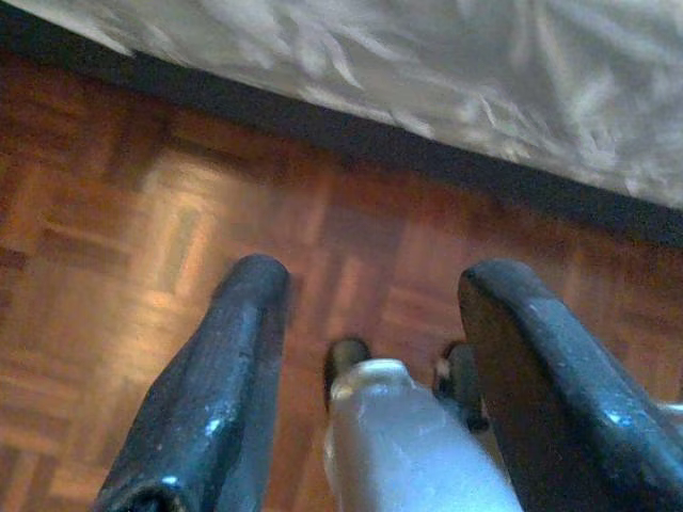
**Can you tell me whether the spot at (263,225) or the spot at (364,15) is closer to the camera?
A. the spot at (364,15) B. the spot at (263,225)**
A.

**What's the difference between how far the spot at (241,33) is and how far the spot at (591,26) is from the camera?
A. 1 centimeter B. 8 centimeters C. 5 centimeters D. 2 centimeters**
B.

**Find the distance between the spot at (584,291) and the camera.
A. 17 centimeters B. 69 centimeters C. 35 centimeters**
B.

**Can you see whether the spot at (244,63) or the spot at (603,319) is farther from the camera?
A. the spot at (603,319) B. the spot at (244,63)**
A.

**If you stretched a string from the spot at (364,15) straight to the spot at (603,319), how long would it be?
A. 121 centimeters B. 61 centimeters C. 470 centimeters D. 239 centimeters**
B.

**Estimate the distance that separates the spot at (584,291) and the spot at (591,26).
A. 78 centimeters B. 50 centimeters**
B.

